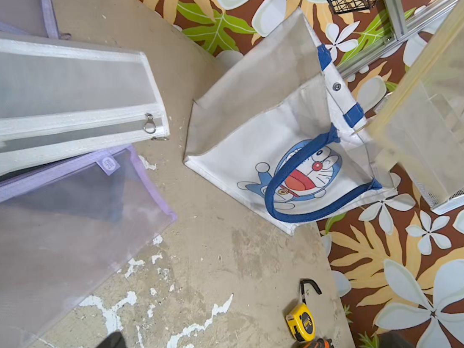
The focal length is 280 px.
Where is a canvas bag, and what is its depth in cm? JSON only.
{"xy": [274, 143], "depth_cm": 42.3}
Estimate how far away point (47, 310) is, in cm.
23.7
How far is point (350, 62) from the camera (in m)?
0.849
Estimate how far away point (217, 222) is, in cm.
45.5
